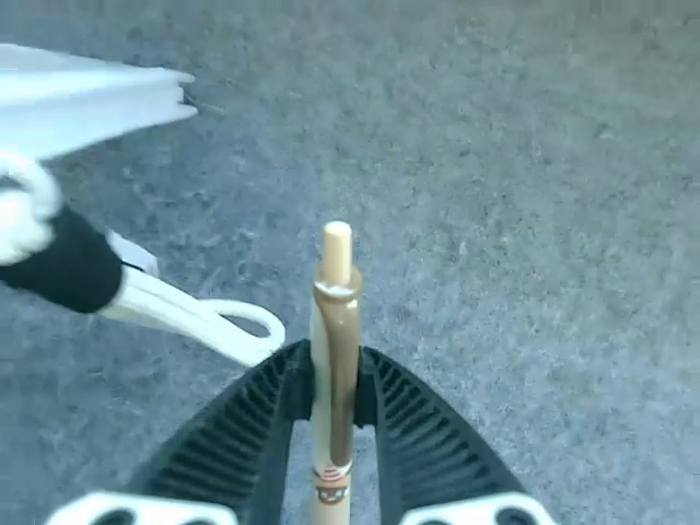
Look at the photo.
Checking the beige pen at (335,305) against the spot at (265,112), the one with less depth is the beige pen at (335,305).
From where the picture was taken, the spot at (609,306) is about 24.9 centimetres away.
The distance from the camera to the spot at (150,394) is 22.9 centimetres.
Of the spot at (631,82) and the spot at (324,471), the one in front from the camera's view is the spot at (324,471).
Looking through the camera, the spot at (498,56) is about 27.9 centimetres away.
